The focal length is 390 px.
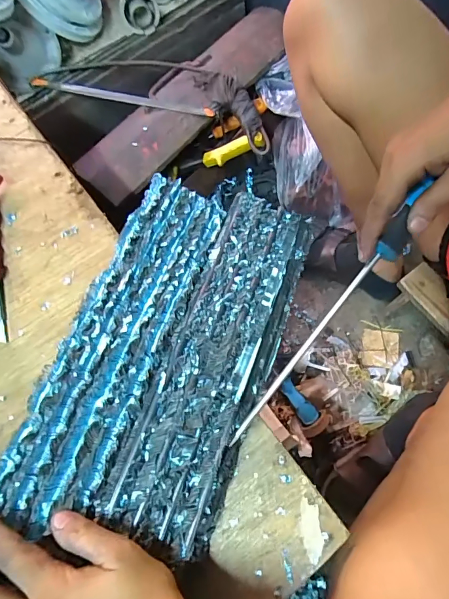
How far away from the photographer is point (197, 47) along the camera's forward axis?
743mm

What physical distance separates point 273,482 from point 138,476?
0.367 feet

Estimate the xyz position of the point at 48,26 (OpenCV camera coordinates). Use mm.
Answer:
(-262, -413, 615)

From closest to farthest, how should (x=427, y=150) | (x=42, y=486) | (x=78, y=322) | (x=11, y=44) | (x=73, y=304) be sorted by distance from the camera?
1. (x=427, y=150)
2. (x=42, y=486)
3. (x=78, y=322)
4. (x=73, y=304)
5. (x=11, y=44)

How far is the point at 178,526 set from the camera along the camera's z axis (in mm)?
300

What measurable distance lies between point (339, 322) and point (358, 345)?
5.4cm

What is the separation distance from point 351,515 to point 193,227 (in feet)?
1.702

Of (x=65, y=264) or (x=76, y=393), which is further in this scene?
(x=65, y=264)

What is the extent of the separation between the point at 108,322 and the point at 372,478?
491 millimetres

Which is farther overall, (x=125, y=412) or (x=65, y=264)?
(x=65, y=264)

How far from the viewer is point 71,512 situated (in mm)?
289

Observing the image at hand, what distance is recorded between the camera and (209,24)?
0.725 meters

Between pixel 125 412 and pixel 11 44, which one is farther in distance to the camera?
pixel 11 44

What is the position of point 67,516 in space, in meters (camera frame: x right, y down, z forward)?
(-0.108, 0.153, 0.286)

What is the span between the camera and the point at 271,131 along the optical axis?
30.05 inches

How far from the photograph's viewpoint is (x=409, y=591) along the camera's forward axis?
259 millimetres

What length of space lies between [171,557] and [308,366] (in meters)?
0.415

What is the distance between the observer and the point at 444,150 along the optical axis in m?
0.254

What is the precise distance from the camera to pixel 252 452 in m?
0.336

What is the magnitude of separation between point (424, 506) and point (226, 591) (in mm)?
172

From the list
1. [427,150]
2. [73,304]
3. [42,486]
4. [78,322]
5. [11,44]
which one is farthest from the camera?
[11,44]

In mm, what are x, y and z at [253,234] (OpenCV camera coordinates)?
(33, -65, 393)

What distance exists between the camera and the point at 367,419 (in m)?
0.627
